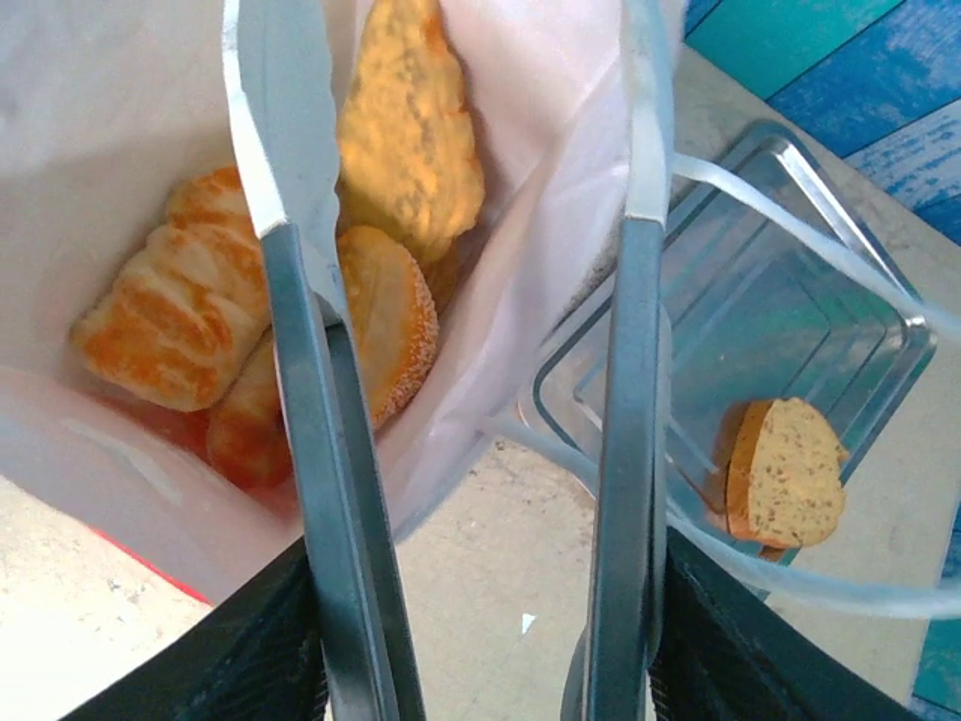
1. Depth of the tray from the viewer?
Its depth is about 482 mm.
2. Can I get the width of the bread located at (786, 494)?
86 mm or so.
